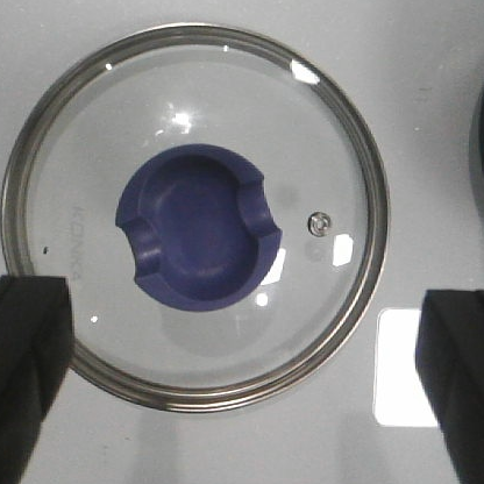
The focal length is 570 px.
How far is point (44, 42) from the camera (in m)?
0.26
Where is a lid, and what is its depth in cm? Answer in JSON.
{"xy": [194, 176], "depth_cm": 21.3}
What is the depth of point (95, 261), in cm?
26.2
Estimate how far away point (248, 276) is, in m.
0.21
